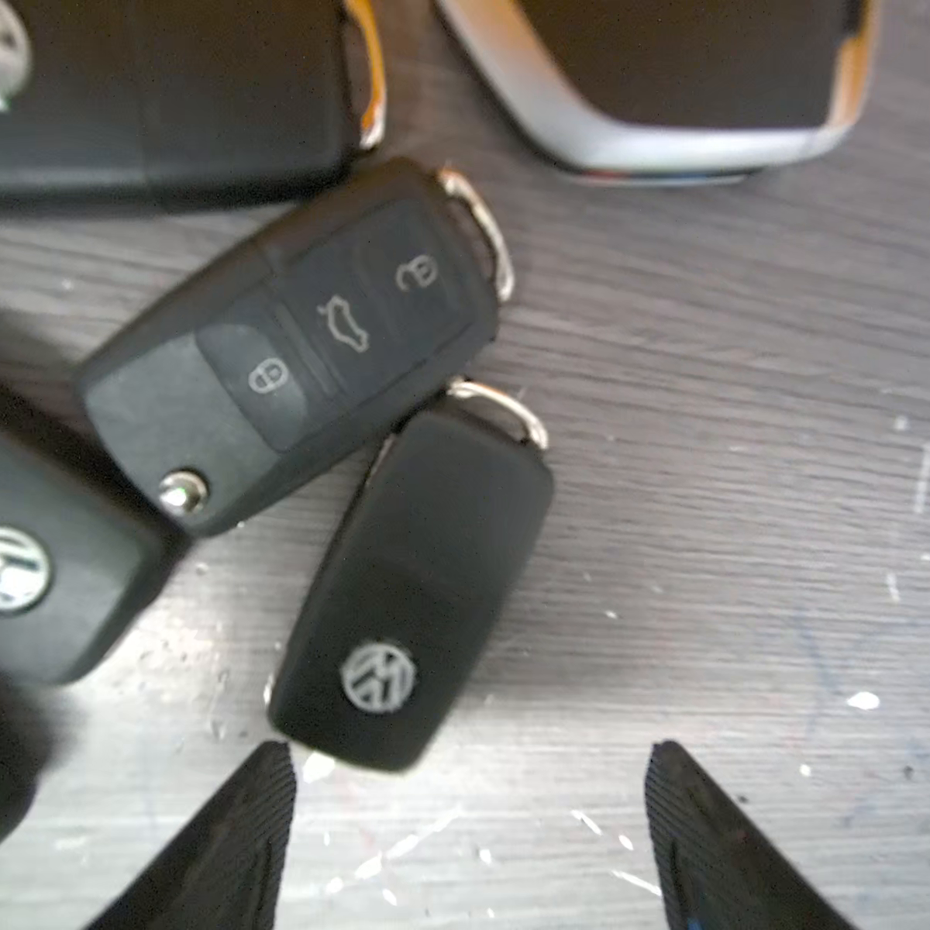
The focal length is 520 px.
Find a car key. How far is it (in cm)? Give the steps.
Position in the image: (417, 589)
Edges: (330, 545), (495, 626)
Span in the image = √((495 − 330)² + (626 − 545)²) = 184 px
Physical span ≈ 3.2 cm
Distance from the camera = focal length × physical span ÷ span in the image = 520 × 3.2 ÷ 184 = 9.0 cm
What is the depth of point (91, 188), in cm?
6.8
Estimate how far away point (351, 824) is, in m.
0.11
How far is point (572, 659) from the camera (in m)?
0.11
